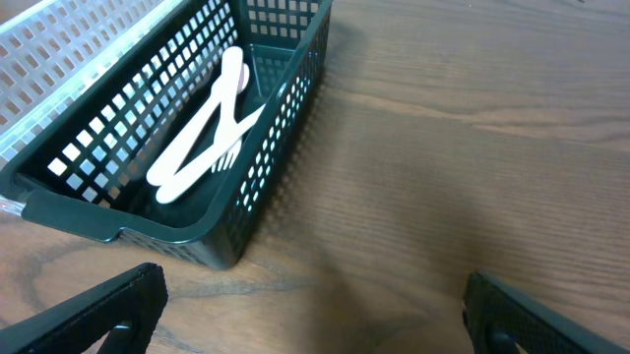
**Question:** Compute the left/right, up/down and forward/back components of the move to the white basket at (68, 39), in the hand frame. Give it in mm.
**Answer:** 236 mm to the left, then 64 mm up, then 256 mm forward

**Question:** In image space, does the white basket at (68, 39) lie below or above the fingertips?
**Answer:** above

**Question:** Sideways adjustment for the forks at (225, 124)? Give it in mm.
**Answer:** 80 mm to the left

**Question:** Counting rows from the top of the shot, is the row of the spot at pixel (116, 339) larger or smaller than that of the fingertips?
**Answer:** larger

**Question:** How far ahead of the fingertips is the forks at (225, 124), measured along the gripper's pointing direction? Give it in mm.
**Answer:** 212 mm

